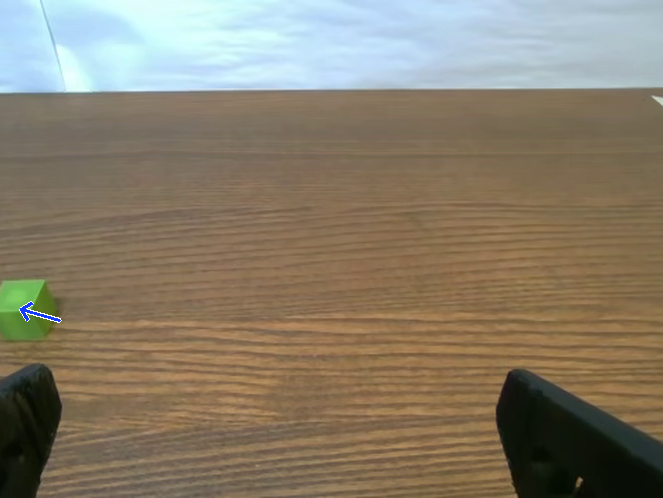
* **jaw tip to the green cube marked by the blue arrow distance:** 23 cm
